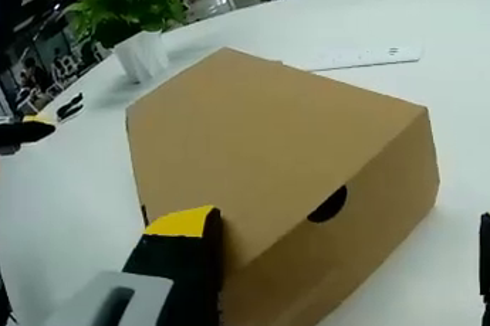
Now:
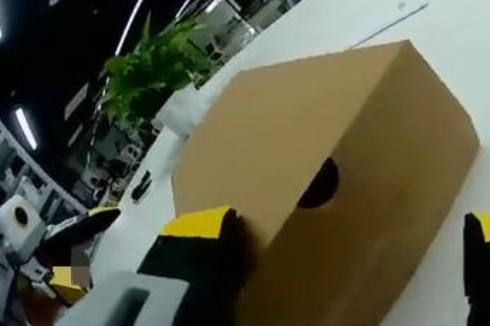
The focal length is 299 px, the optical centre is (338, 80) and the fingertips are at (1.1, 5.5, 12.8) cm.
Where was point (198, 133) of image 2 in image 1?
[166, 91]
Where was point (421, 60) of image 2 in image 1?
[427, 124]
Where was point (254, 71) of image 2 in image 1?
[247, 56]
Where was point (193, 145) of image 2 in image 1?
[162, 101]
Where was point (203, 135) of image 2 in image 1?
[176, 96]
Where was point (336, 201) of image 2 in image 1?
[334, 220]
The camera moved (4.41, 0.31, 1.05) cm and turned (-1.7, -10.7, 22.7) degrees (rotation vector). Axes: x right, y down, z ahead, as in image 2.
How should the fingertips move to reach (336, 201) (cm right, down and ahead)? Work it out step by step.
Same point in image 1: (334, 220)
Lens distortion: large, but it has little effect on this depth
Corrected for the turn = (334, 220) rotated by (1.7, 10.7, -22.7) degrees = (443, 193)
Disparity in x = 443 - 336 = 107 px
Pixels from centre = 443 - 338 = 105 px
Depth = (focal length × move right - pixels from centre × move ahead) / disparity = (299 × 4.41 - 105 × 1.05) / 107 = (1318.59 - 110.25) / 107 = 1208.34 / 107 = 11.3 cm
Right of the camera ≈ -0.1 cm
Down from the camera ≈ 4.9 cm
From the fingertips = (right, down, depth) - fingertips = (-0.1, 4.9, 11.3) - (1.1, 5.5, 12.8) = (-1.2, -0.6, -1.5) cm
Between the fingers? yes
